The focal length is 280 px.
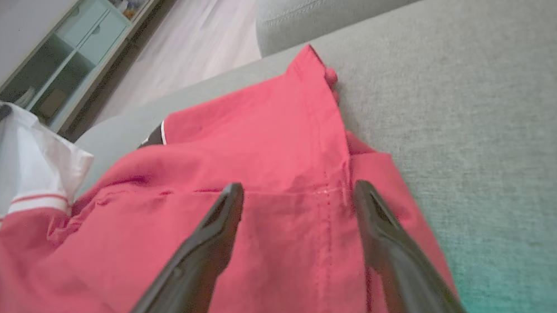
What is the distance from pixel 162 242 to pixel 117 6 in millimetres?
2682

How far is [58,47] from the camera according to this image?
182.1cm

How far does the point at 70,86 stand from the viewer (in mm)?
1936

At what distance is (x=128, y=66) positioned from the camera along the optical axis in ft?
7.062

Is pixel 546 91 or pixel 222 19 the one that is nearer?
pixel 546 91

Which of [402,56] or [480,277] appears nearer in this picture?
[480,277]

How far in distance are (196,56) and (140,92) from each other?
18.21 inches

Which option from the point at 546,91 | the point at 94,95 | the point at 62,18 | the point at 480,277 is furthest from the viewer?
the point at 94,95

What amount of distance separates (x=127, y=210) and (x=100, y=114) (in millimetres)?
2094

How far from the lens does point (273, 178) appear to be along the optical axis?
12.0cm

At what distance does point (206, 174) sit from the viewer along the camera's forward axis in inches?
5.47

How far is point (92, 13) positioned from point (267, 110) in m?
2.319

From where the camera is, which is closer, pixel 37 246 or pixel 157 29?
pixel 37 246

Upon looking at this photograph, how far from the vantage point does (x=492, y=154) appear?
10.9cm

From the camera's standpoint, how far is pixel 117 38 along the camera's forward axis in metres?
2.042

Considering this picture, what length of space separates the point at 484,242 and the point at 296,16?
39.1 centimetres

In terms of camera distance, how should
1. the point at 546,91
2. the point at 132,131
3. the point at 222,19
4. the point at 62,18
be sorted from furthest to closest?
the point at 62,18 > the point at 222,19 > the point at 132,131 > the point at 546,91

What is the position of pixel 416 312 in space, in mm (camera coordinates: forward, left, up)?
(58, -31, -35)

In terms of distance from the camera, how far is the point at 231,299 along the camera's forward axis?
0.104m

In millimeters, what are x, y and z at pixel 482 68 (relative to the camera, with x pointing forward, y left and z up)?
(136, -106, 46)

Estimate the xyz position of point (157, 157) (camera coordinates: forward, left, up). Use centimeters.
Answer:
(16.1, 6.8, 0.0)

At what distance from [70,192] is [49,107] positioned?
2.090m

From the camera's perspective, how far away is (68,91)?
1929 millimetres
